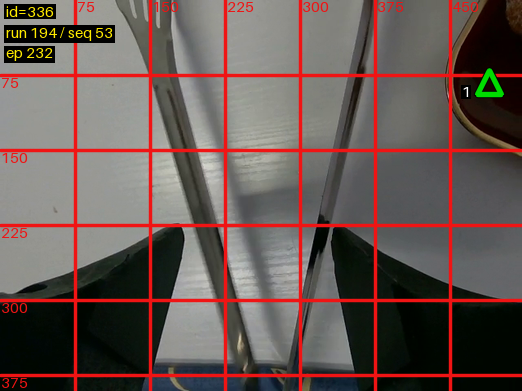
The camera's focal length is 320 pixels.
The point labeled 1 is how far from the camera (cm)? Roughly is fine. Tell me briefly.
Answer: I'd estimate 13 centimeters.
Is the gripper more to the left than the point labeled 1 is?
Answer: yes
